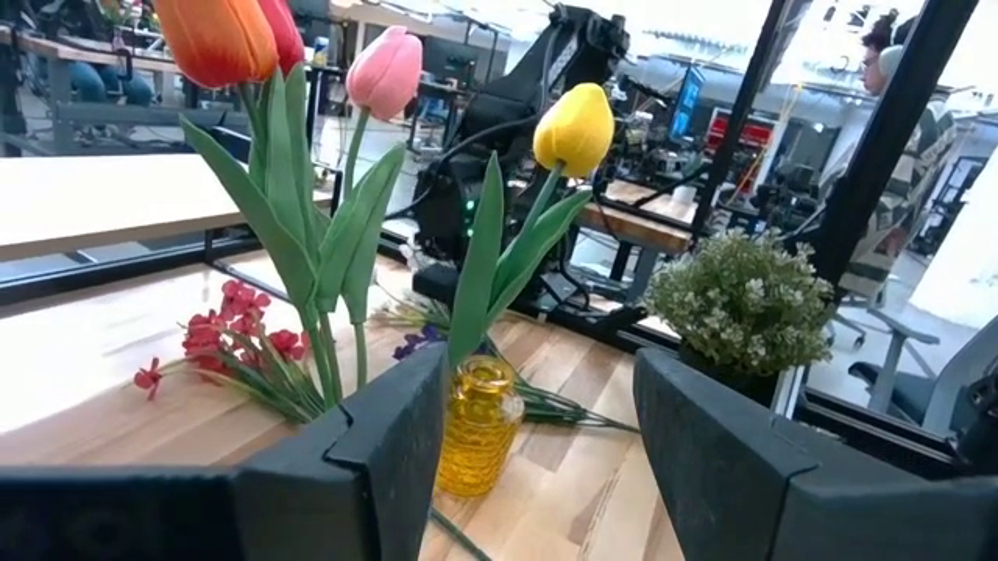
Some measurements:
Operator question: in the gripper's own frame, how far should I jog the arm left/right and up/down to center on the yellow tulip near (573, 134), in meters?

It's 0.020 m to the right and 0.042 m up.

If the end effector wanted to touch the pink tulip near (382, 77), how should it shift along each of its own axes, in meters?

Using the gripper's own axes, the move from the fingertips to the pink tulip near (382, 77) is 0.068 m to the left, 0.066 m up and 0.163 m forward.

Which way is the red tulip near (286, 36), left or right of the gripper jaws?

Left, as far as I can tell.

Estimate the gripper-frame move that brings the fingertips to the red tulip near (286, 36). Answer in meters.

Measured from the fingertips in the gripper frame, the red tulip near (286, 36) lies 0.104 m to the left, 0.082 m up and 0.142 m forward.

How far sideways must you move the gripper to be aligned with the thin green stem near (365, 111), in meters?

Estimate: 0.078 m to the left.

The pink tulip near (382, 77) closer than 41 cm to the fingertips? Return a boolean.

true

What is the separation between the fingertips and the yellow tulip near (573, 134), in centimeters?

My estimate: 13.8 cm.

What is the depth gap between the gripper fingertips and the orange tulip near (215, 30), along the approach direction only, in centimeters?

9.6 cm.

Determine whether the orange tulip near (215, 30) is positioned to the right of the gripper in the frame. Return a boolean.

false

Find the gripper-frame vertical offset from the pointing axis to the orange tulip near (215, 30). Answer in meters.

In the gripper's own frame, the vertical correction needed to align with the orange tulip near (215, 30) is 0.079 m up.

